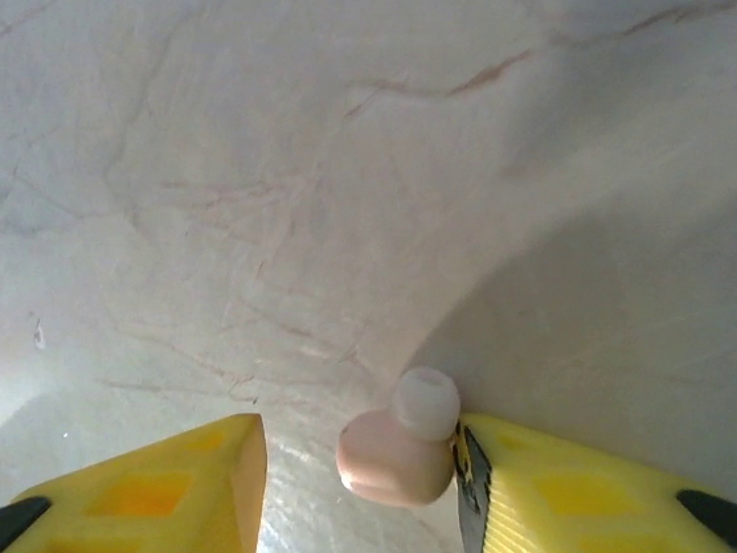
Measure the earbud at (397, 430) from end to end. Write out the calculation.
Real size ~ 2.4 cm
Edges: (390, 505), (404, 374)
Apparent size = sqrt((404 - 390)**2 + (505 - 374)**2) = 132 px
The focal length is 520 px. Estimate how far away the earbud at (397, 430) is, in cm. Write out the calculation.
Depth = focal length * real size / apparent size = 520 * 2.4 / 132 = 9.5 cm
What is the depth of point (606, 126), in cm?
6.9
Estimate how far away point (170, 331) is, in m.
0.129
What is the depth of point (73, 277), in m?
0.146
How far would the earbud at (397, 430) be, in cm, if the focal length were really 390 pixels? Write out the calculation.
Depth = focal length * real size / apparent size = 390 * 2.4 / 132 = 7.1 cm
